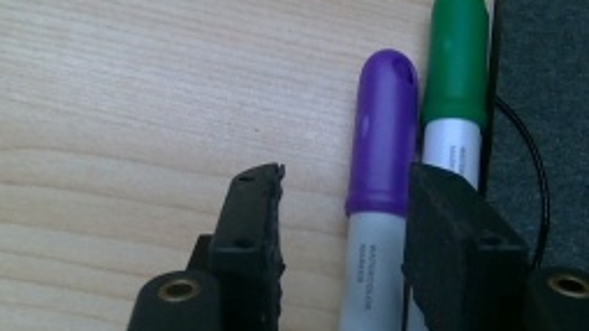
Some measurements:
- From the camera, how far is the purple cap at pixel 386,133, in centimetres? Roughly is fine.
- 13 centimetres
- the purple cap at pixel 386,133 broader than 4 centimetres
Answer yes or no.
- no
